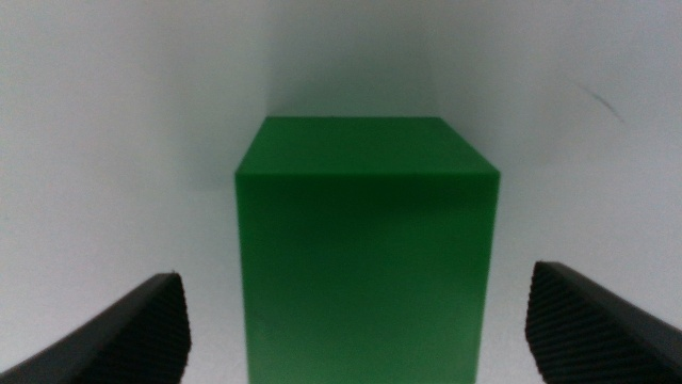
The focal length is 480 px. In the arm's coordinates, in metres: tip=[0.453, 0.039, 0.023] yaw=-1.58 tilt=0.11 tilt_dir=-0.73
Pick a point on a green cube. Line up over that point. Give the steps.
Green cube: at (368, 267)
Where the gripper would land: (360, 308)
Gap right in the picture ≈ 0.002 m
Gap up in the picture ≈ 0.012 m
Picture right, in the arm's axes = (cos(yaw), sin(yaw)) = (cos(-1.58), sin(-1.58)) = (-0.009, -1.000)
Picture up, in the arm's axes = (-sin(yaw), cos(yaw)) = (1.000, -0.009)
Move = gap right × picture right + gap up × picture up = 0.002 × (-0.009, -1.000) + 0.012 × (1.000, -0.009) = (0.012, -0.002) m
Target = tip + move = (0.453, 0.039) + (0.012, -0.002) = (0.465, 0.037) m
Length of the move = √(0.012² + (-0.002)²) = 0.012 m
Lined up before the move (within 0.02 m)? 0.012 < 0.02, so yes
